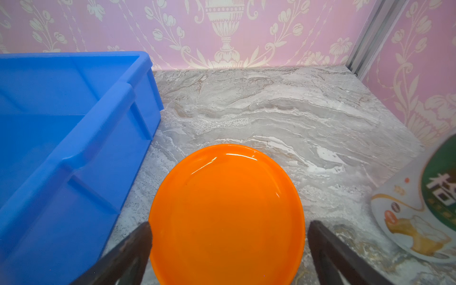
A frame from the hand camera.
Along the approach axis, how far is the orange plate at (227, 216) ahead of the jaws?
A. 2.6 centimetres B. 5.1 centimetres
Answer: B. 5.1 centimetres
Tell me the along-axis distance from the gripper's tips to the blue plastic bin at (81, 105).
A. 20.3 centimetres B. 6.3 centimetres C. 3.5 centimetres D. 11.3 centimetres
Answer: A. 20.3 centimetres
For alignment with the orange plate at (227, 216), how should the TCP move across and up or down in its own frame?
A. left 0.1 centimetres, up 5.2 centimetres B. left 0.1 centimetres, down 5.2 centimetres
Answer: B. left 0.1 centimetres, down 5.2 centimetres
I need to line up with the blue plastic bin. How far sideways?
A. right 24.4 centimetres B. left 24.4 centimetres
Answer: B. left 24.4 centimetres
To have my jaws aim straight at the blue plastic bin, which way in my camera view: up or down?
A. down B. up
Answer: B. up
